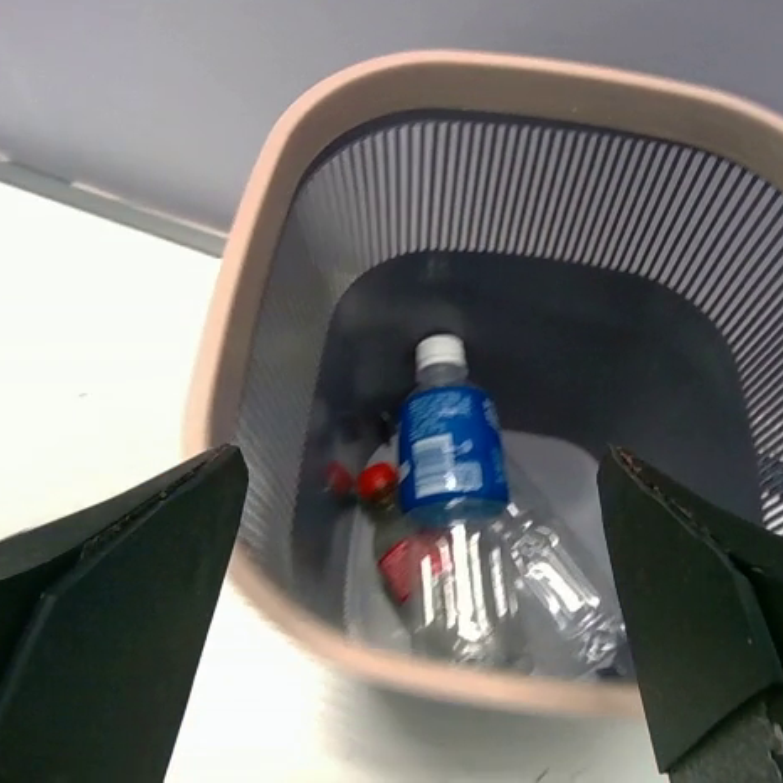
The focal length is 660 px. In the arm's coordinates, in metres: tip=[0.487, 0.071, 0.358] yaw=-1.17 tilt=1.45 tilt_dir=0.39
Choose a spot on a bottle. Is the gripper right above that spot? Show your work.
Bottle: at (461, 605)
Going straight down, the gripper lands at: (405, 684)
Offset right in the image: about 0.027 m
Offset up in the image: about 0.022 m
Image right, in the arm's axes = (cos(yaw), sin(yaw)) = (cos(-1.17), sin(-1.17)) = (0.390, -0.921)
Image up, in the arm's axes = (-sin(yaw), cos(yaw)) = (0.921, 0.390)
Move = offset right * image right + offset up * image up = 0.027 * (0.390, -0.921) + 0.022 * (0.921, 0.390) = (0.031, -0.016) m
Target = tip + move = (0.487, 0.071) + (0.031, -0.016) = (0.518, 0.055) m
Length of the move = sqrt(0.031^2 + (-0.016)^2) = 0.035 m
Lined up (within 0.02 m)? 0.035 >= 0.02, so no
